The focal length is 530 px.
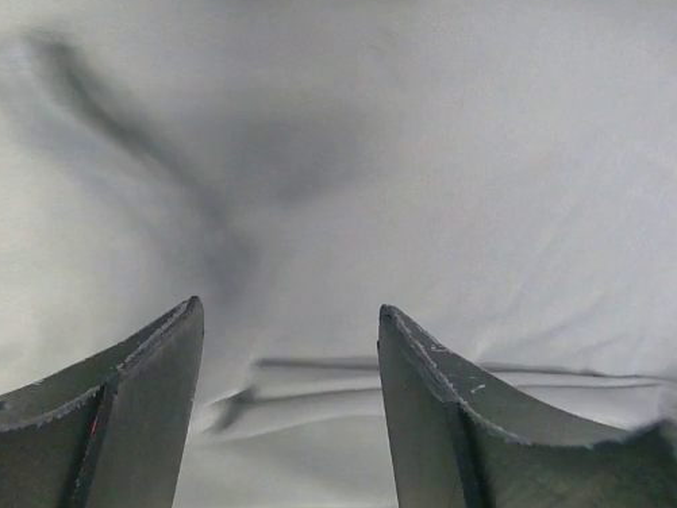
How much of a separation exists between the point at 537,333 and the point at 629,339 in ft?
0.258

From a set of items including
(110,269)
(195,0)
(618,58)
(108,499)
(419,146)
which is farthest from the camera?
(618,58)

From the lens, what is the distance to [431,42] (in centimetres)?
19.8

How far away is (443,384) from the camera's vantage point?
9.1cm

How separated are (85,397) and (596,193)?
25.5 centimetres

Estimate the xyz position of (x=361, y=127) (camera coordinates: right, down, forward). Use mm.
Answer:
(8, -48, 201)

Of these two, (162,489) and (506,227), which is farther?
(506,227)

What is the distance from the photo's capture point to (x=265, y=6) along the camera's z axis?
6.68 inches

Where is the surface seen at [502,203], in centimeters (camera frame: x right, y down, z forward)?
(7.4, -2.3, 24.4)

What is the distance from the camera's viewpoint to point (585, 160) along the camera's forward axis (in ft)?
0.832

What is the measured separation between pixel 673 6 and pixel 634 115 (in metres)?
0.047

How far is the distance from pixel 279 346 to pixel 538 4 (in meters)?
0.173

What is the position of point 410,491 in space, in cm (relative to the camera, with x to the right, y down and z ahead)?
(1.4, 4.7, 10.5)

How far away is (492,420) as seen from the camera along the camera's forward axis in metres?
0.073

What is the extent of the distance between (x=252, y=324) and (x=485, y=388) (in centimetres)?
14.3

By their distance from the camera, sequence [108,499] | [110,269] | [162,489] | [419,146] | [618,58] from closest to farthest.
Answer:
[108,499], [162,489], [110,269], [419,146], [618,58]

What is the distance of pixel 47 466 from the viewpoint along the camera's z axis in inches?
2.47

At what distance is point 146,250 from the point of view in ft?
0.616

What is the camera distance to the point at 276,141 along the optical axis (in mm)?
190

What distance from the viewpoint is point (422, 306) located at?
0.251 meters

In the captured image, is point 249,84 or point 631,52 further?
point 631,52

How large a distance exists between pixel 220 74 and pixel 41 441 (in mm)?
139

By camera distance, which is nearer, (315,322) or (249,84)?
(249,84)
